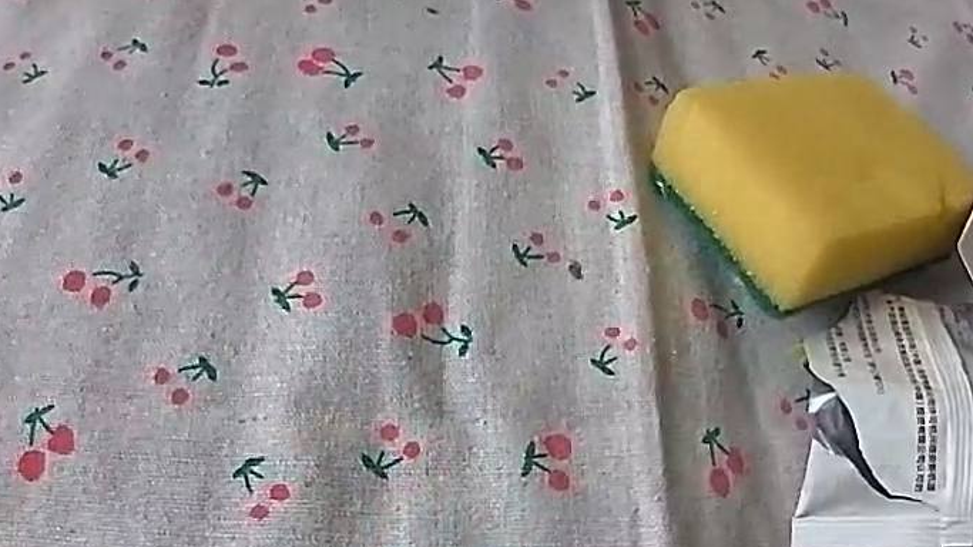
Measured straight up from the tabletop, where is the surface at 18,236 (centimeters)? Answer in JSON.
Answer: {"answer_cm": 0.0}
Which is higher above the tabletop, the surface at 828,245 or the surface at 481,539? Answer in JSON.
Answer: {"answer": "surface at 828,245"}
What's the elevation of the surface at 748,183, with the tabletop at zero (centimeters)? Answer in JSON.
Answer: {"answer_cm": 2.8}
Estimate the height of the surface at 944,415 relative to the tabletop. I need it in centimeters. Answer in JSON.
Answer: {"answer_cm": 2.4}
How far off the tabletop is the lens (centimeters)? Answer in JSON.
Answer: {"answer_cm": 17.4}
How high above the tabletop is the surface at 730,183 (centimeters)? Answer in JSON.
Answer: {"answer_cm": 2.5}
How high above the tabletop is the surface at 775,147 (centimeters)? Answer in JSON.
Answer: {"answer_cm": 3.0}
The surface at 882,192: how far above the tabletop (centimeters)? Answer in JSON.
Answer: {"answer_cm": 3.0}
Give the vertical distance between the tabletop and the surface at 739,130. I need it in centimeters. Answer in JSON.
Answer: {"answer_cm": 3.0}
